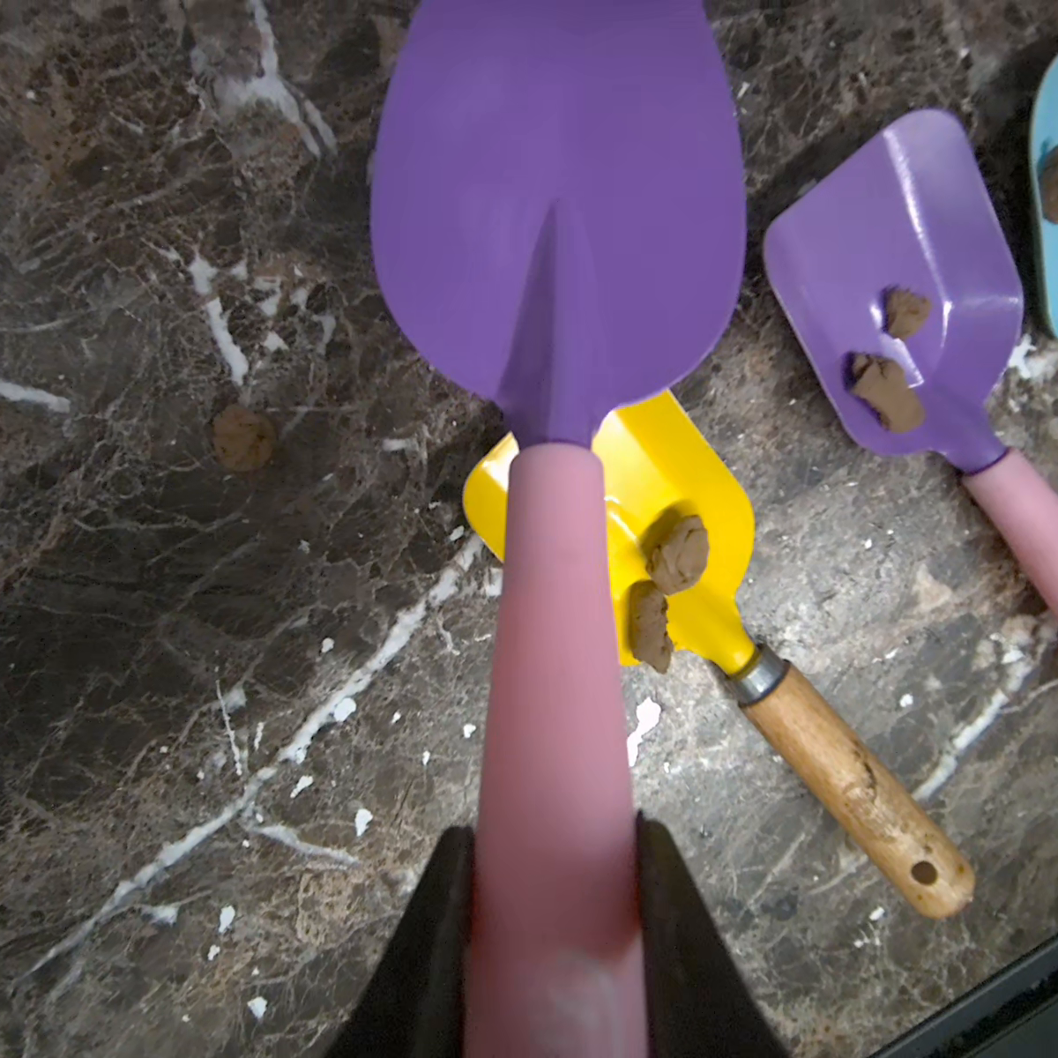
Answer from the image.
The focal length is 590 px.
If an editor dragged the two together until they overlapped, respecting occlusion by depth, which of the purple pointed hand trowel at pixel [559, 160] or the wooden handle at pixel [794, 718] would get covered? the wooden handle
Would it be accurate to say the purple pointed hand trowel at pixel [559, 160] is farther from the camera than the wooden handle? no
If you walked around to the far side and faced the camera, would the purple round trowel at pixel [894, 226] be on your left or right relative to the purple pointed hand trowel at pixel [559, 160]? left
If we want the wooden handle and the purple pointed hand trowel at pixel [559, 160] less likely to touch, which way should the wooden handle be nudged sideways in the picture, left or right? right
